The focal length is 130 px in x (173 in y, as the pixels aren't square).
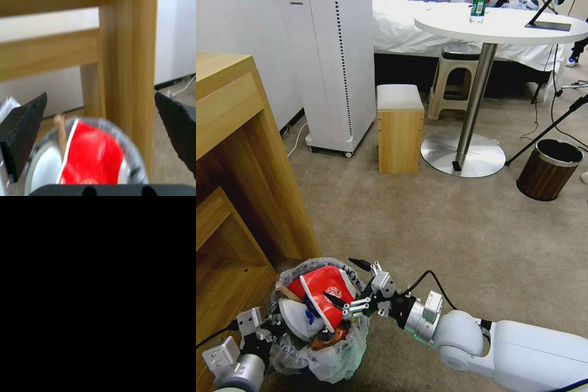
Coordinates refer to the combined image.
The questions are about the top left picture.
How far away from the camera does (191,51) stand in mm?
1378

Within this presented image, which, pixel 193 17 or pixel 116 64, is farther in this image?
pixel 193 17

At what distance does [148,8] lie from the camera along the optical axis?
0.35 meters

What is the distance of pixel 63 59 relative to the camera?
1.450 ft

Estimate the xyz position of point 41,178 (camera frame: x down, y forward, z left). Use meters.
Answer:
(0.092, 0.195, 0.086)

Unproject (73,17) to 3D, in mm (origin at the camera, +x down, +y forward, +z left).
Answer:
(-408, 872, 163)

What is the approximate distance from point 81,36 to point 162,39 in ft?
3.40

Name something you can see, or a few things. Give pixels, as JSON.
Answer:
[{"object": "red carton", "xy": [90, 155]}]

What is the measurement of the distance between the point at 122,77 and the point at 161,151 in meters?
0.42

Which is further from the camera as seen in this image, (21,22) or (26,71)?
(21,22)

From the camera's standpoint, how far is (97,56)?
484mm

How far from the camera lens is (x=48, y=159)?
208 millimetres

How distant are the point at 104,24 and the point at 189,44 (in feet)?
3.76

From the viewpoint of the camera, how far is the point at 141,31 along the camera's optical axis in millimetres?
390

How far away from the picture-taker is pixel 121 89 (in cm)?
56.8

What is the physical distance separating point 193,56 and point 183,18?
1.096 feet

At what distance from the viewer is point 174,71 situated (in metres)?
1.36
